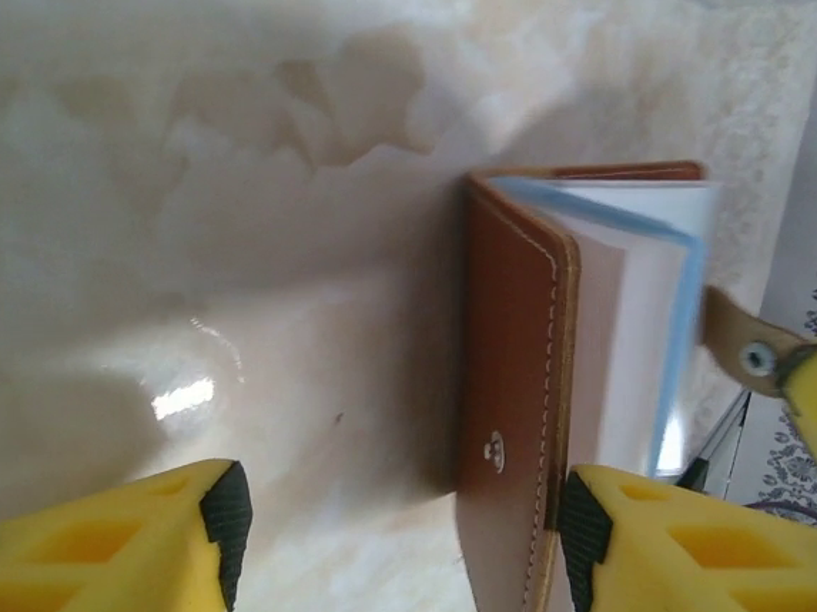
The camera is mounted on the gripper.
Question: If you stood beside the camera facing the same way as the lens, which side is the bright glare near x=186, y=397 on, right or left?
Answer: left

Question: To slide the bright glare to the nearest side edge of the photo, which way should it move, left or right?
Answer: left

